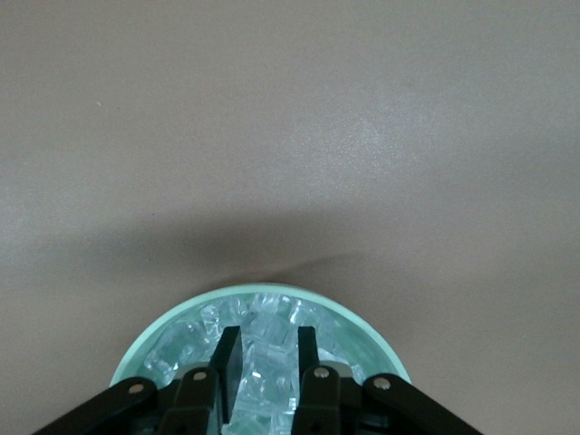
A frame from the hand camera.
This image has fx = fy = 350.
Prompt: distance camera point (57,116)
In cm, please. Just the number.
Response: 18.8

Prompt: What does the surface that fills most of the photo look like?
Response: Plain, smooth and greyish-beige

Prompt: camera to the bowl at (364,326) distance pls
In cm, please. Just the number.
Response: 15.8

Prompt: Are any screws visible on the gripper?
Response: Yes

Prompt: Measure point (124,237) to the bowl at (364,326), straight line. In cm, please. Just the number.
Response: 13.5

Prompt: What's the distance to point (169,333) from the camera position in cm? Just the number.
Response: 16.8

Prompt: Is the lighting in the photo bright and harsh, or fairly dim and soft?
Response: Fairly dim and soft

